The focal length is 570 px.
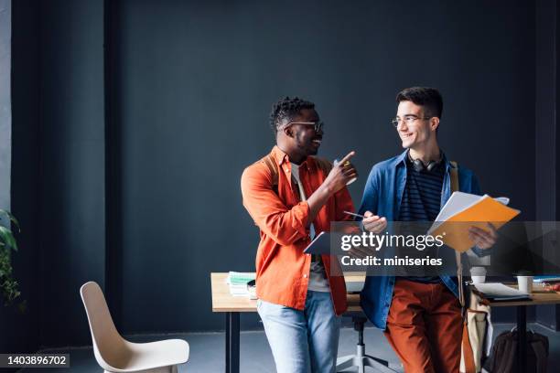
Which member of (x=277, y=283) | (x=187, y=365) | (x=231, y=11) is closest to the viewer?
(x=277, y=283)

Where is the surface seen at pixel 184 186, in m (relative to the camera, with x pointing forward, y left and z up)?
(4.88, 0.82, 0.00)

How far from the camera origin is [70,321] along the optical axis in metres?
4.53

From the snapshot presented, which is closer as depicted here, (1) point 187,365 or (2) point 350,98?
(1) point 187,365

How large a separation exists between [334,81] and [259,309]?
10.1 ft

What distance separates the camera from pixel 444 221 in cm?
214

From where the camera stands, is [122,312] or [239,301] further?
[122,312]

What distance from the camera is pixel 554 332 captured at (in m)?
4.93

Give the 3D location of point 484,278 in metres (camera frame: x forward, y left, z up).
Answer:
(3.35, -1.21, -0.54)

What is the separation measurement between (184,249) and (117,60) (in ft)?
5.53

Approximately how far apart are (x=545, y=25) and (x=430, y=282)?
3690mm

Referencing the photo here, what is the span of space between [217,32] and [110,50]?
35.8 inches

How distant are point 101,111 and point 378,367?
286 centimetres

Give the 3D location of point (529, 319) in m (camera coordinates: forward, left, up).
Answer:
(5.20, -2.28, -1.22)

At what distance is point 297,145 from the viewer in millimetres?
2352

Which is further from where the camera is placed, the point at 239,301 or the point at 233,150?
the point at 233,150

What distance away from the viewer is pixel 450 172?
97.2 inches

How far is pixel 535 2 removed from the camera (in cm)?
514

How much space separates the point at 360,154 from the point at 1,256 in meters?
2.97

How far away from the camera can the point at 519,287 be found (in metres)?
3.15

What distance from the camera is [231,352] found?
2.84 metres

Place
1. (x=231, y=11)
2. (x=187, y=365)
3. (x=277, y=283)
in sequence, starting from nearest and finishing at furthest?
(x=277, y=283) < (x=187, y=365) < (x=231, y=11)

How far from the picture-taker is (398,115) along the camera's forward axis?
2.56m
